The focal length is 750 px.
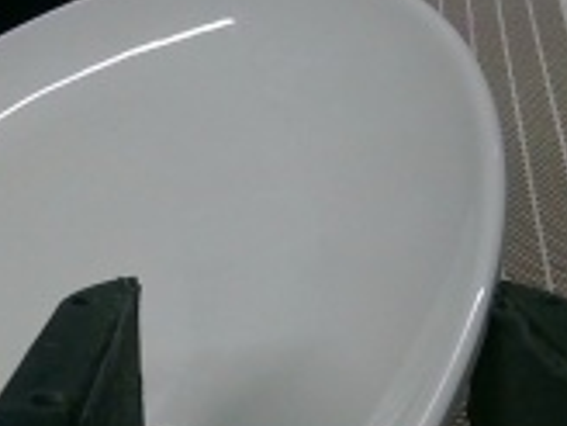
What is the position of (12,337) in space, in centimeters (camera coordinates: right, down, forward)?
(-6.3, 2.9, 17.0)

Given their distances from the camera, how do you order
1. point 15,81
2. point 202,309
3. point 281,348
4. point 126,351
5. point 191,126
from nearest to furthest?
point 126,351 < point 281,348 < point 202,309 < point 191,126 < point 15,81

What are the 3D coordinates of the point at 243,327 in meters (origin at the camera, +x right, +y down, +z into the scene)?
(-0.008, 0.022, 0.141)

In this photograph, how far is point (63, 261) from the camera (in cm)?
18.1

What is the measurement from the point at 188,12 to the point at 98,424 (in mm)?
147

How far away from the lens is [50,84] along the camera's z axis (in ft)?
0.71

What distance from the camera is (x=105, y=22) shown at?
21.1 centimetres

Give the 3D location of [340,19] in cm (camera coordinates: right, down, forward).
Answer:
(1.2, -4.1, 16.7)

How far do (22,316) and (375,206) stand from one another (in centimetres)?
9.3

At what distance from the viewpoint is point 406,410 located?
0.08 metres

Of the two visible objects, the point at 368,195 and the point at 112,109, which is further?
the point at 112,109

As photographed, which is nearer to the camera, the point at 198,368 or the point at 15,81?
the point at 198,368

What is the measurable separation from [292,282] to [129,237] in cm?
5.6

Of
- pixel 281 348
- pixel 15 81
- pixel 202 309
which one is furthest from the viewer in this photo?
pixel 15 81

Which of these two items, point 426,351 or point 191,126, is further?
point 191,126

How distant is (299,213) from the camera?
14.8 centimetres

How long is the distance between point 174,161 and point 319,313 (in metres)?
0.07

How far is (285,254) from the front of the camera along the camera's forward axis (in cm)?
14.5

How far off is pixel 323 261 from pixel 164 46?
0.10 meters

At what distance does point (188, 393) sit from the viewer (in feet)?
0.44

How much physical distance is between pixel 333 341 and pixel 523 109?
20.8 cm

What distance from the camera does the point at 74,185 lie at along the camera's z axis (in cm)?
19.4

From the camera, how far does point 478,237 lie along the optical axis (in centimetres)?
8.9
